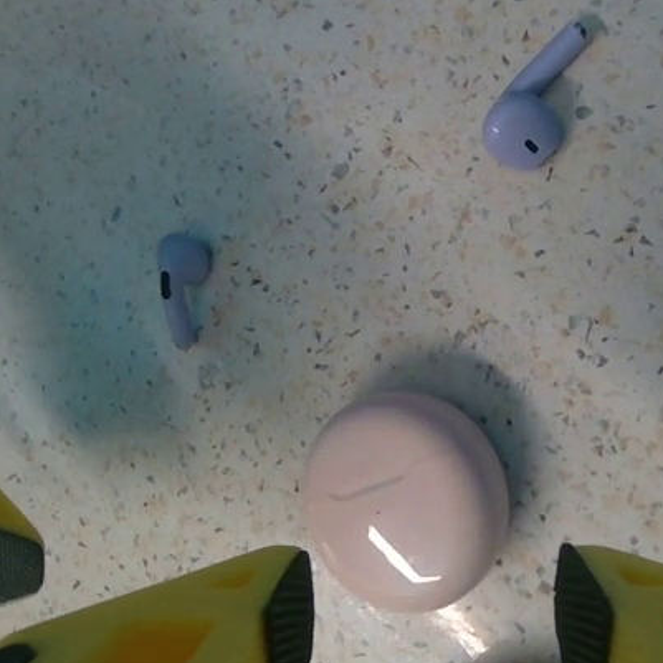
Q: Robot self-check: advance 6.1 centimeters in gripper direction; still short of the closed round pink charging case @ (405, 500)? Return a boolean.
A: False
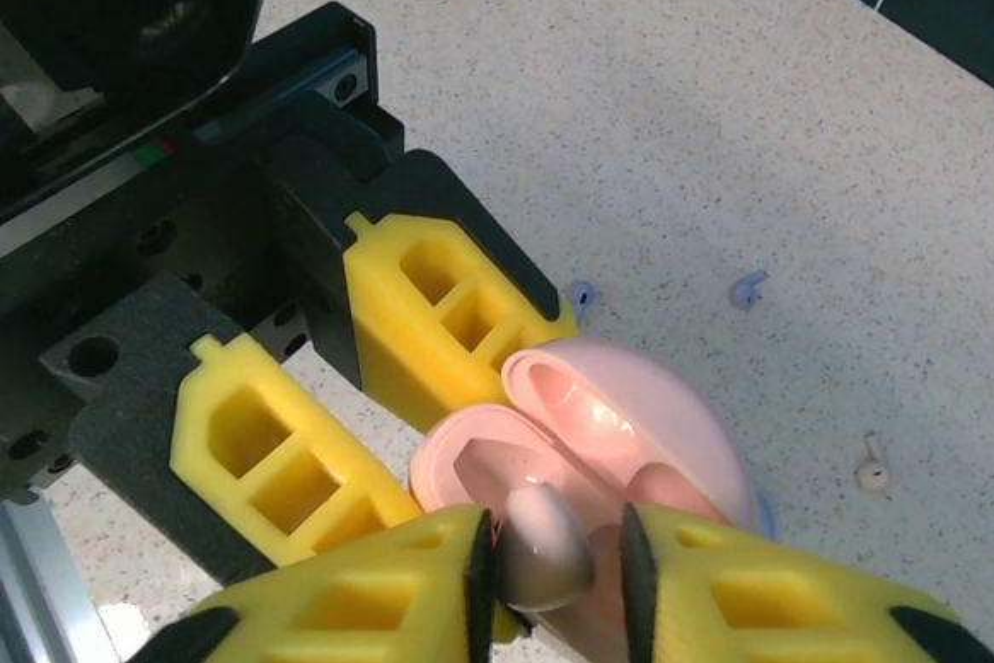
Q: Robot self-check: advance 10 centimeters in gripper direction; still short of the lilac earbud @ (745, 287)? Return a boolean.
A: True
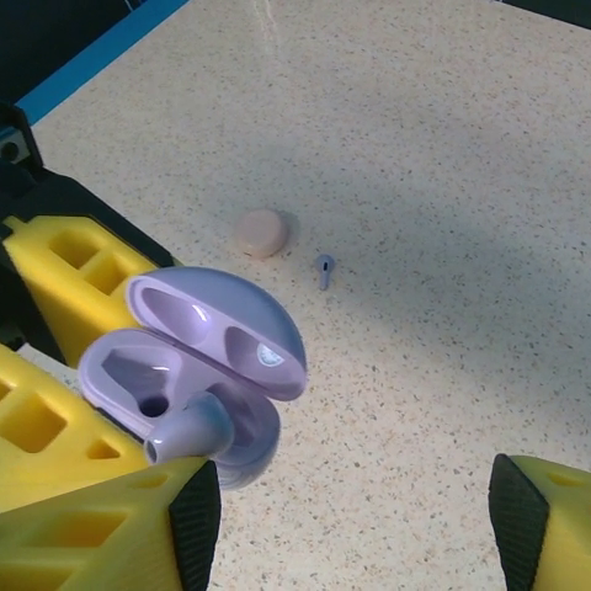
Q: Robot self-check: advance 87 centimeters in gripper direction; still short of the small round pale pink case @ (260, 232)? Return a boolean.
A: False
